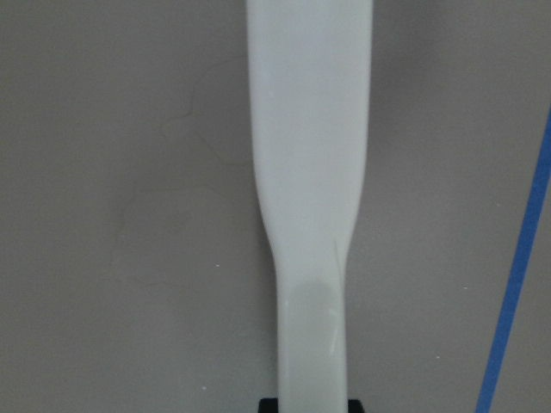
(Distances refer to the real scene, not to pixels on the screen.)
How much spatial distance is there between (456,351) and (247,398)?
16.1cm

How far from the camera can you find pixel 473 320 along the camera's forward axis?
0.28m

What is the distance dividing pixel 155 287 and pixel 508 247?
0.817 feet

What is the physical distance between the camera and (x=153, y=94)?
261 millimetres

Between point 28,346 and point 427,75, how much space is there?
0.36 metres

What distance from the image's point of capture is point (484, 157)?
25.5 centimetres

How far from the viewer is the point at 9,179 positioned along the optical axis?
0.930 feet

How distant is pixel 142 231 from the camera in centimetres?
28.5

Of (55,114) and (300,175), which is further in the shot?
(55,114)

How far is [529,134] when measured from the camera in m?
0.25

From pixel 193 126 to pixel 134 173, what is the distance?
5.3 cm

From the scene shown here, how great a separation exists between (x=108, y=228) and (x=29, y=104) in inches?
3.89

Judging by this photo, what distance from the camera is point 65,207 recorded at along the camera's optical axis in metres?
0.28

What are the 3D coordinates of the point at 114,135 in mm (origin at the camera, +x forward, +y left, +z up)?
(270, 110, 47)

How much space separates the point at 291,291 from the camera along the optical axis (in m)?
0.17

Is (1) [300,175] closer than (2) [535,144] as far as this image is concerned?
Yes

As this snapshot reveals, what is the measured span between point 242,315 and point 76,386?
15.5 centimetres

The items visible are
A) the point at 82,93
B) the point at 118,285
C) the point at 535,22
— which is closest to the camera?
the point at 535,22

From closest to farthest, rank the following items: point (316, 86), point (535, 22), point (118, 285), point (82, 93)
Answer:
point (316, 86) → point (535, 22) → point (82, 93) → point (118, 285)

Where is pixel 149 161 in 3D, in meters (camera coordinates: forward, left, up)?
(0.272, 0.087, 0.030)

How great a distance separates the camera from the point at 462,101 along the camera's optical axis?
0.25 meters

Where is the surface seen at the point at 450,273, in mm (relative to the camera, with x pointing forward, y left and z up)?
(274, -120, -47)

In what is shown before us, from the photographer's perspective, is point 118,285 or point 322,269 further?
point 118,285
